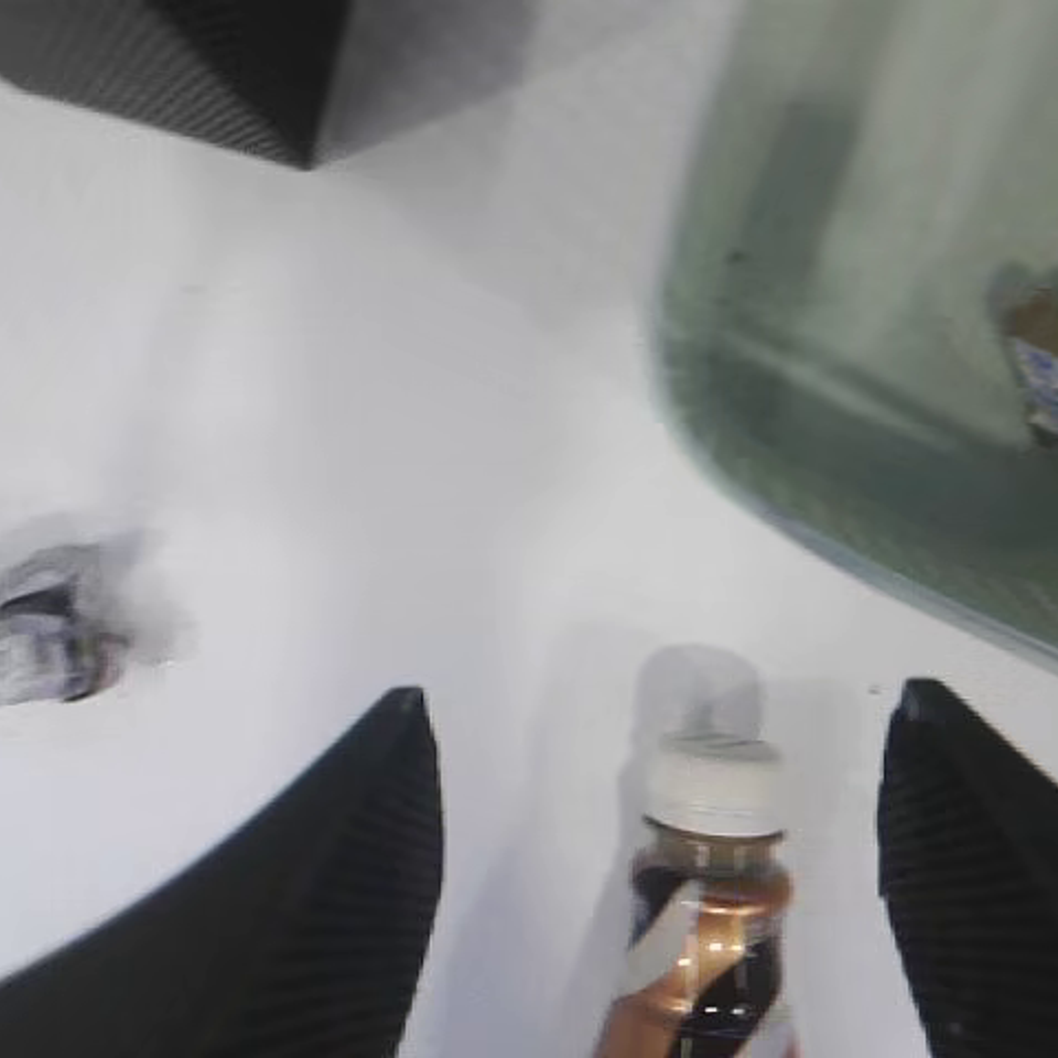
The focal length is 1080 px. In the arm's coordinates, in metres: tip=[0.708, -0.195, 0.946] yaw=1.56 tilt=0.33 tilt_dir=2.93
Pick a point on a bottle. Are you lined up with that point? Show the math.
Bottle: at (699, 992)
Spot straight below the gripper: (606, 524)
Error right in the image ≈ 0.016 m
Error up in the image ≈ -0.094 m
Image right, in the arm's axes = (cos(yaw), sin(yaw)) = (cos(1.56), sin(1.56)) = (0.011, 1.000)
Image up, in the arm's axes = (-sin(yaw), cos(yaw)) = (-1.000, 0.011)
Move = error right · image right + error up · image up = 0.016 · (0.011, 1.000) + (-0.094) · (-1.000, 0.011) = (0.094, 0.015) m
Goal = tip + move = (0.708, -0.195) + (0.094, 0.015) = (0.802, -0.180) m
Distance to move = √(0.094² + 0.015²) = 0.095 m
Lined up (within 0.02 m)? 0.095 ≥ 0.02, so no
